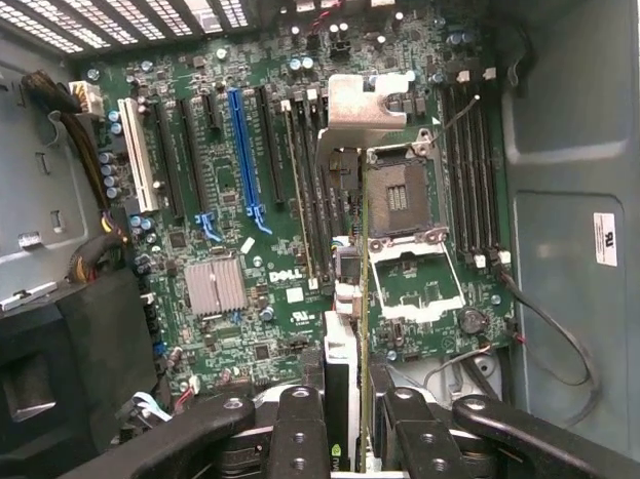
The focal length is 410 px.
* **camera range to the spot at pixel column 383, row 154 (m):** 0.323
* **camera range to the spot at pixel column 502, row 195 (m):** 0.332
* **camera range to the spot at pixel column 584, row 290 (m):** 0.257
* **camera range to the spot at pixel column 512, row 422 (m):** 0.093
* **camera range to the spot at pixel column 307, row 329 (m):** 0.344
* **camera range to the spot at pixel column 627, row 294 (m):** 0.219
